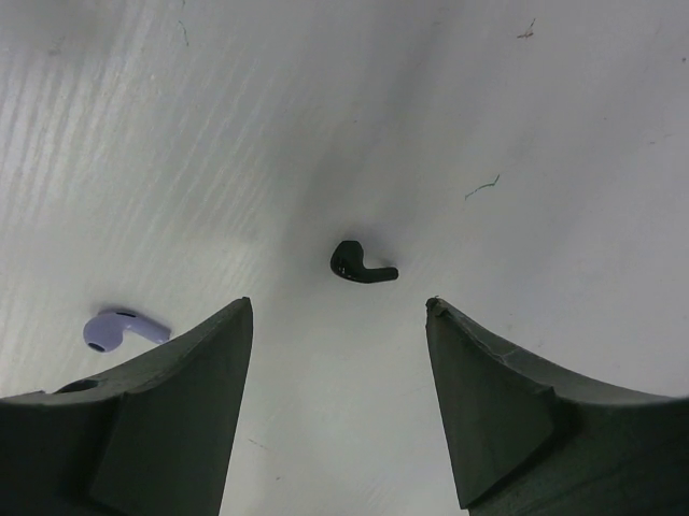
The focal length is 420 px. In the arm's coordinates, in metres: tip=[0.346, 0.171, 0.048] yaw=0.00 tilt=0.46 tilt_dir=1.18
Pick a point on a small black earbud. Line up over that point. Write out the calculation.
Small black earbud: at (348, 257)
Where the gripper would land: (323, 260)
Offset right in the image ~ 0.009 m
Offset up in the image ~ 0.005 m
Image right, in the arm's axes = (cos(yaw), sin(yaw)) = (cos(0.00), sin(0.00)) = (1.000, 0.000)
Image up, in the arm's axes = (-sin(yaw), cos(yaw)) = (0.000, 1.000)
Move = offset right * image right + offset up * image up = 0.009 * (1.000, 0.000) + 0.005 * (0.000, 1.000) = (0.009, 0.005) m
Goal = tip + move = (0.346, 0.171) + (0.009, 0.005) = (0.355, 0.176) m
Distance to move = sqrt(0.009**2 + 0.005**2) = 0.010 m
Lined up to begin with (within 0.02 m)? 0.010 < 0.02, so yes
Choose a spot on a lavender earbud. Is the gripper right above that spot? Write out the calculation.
Lavender earbud: at (103, 332)
Where the gripper would land: (323, 260)
Offset right in the image ~ -0.091 m
Offset up in the image ~ -0.019 m
Image right, in the arm's axes = (cos(yaw), sin(yaw)) = (cos(0.00), sin(0.00)) = (1.000, 0.000)
Image up, in the arm's axes = (-sin(yaw), cos(yaw)) = (0.000, 1.000)
Move = offset right * image right + offset up * image up = -0.091 * (1.000, 0.000) + (-0.019) * (0.000, 1.000) = (-0.091, -0.019) m
Goal = tip + move = (0.346, 0.171) + (-0.091, -0.019) = (0.255, 0.152) m
Distance to move = sqrt((-0.091)**2 + (-0.019)**2) = 0.093 m
Lined up (within 0.02 m)? 0.093 >= 0.02, so no
